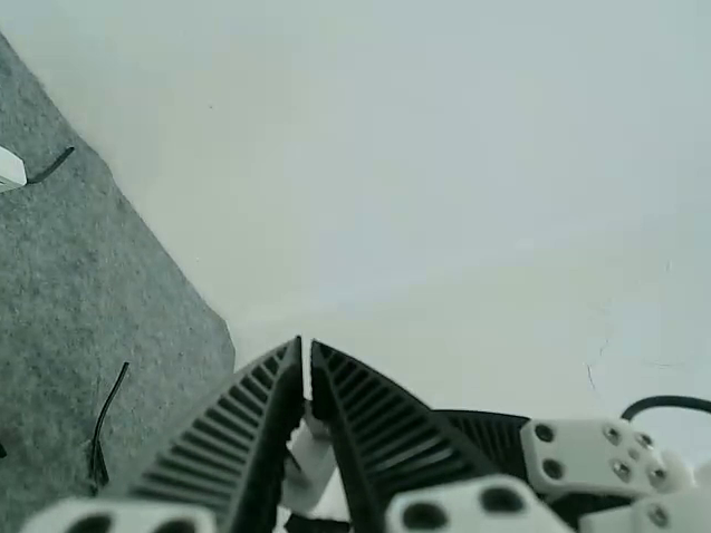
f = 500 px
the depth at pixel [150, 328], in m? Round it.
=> Estimated at 0.51 meters.
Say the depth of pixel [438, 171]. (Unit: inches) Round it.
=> The camera is 22 inches from pixel [438, 171].
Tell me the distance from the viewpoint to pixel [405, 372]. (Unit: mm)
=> It's roughly 669 millimeters from the lens.
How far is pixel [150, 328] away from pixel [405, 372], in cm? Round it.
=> 33 centimeters or so.
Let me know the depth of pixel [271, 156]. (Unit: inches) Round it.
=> Approximately 20 inches.
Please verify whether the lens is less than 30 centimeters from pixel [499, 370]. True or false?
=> false
